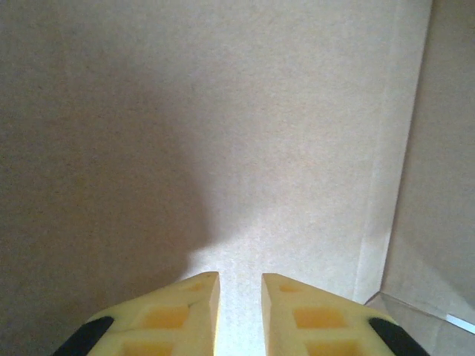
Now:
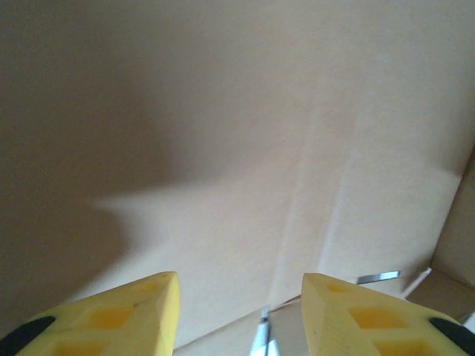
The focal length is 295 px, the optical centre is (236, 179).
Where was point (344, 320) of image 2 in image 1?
on the gripper
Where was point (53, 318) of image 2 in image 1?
on the gripper
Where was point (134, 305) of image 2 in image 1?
on the gripper
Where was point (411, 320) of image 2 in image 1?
on the gripper
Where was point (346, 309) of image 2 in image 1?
on the gripper
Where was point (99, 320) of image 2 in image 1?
on the gripper
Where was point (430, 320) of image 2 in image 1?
on the gripper
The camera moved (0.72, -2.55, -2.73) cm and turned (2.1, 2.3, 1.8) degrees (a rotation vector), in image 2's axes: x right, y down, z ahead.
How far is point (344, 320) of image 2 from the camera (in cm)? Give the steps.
Same point in image 1: it moves with the camera, so can't triangulate
Depth ~ 6.3 cm
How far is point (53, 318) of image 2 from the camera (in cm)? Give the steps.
Same point in image 1: it moves with the camera, so can't triangulate
Depth ~ 6.4 cm
